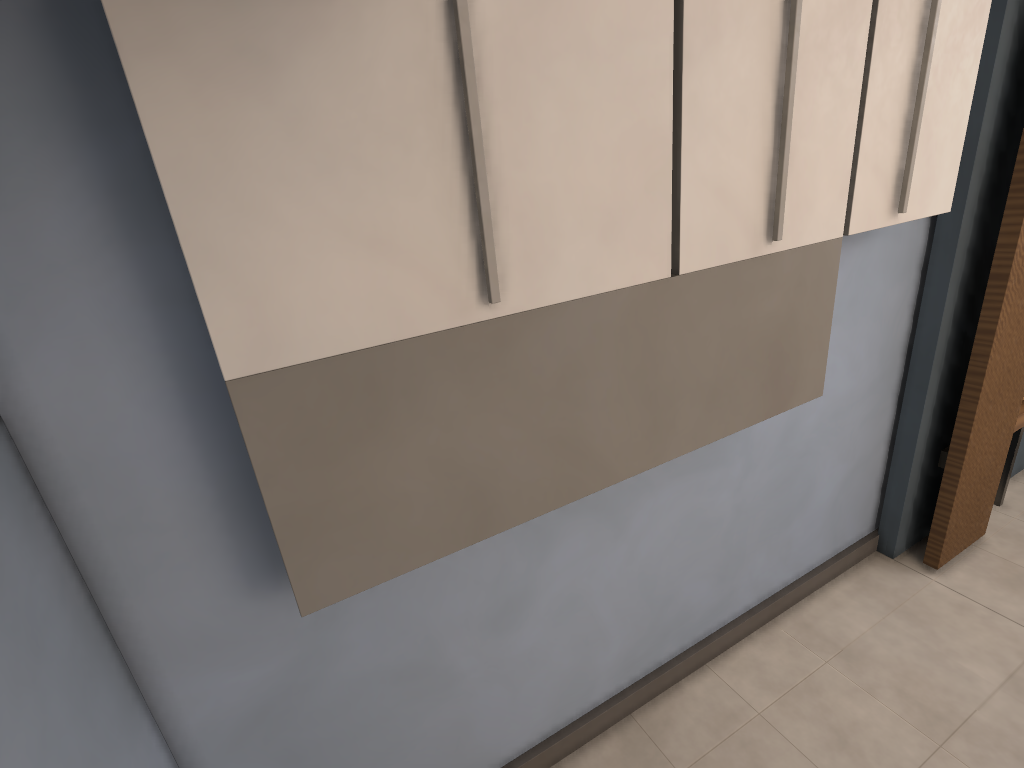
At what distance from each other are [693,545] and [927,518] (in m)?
1.281

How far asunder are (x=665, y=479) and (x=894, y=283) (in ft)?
3.403

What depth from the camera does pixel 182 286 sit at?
0.770 metres

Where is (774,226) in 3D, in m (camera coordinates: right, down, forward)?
(0.534, -0.320, 1.070)

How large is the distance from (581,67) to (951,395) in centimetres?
194.4

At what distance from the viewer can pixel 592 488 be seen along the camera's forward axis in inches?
41.42

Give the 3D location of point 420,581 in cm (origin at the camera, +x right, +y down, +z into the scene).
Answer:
(-19.5, 42.2, 112.3)

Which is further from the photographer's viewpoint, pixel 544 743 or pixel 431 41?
pixel 544 743

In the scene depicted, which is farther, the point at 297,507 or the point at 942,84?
the point at 942,84

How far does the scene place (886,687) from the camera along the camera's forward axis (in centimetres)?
160.2

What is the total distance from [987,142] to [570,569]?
5.700ft

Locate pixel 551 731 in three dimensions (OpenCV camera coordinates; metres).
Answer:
(0.112, 0.982, 1.486)

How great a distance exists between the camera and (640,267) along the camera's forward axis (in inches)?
37.51

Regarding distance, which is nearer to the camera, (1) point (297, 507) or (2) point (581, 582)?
(1) point (297, 507)

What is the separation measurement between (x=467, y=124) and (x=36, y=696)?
875 mm

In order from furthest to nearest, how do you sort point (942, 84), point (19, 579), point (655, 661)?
point (655, 661) > point (942, 84) > point (19, 579)

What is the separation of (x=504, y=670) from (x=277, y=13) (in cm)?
137.7

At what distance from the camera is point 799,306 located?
120.9cm

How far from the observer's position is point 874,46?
3.561ft

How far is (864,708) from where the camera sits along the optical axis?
155.0 centimetres

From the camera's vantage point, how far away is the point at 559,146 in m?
0.810

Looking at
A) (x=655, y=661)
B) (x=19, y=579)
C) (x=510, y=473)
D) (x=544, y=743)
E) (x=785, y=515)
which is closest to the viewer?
(x=19, y=579)

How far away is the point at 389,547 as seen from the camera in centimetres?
86.5
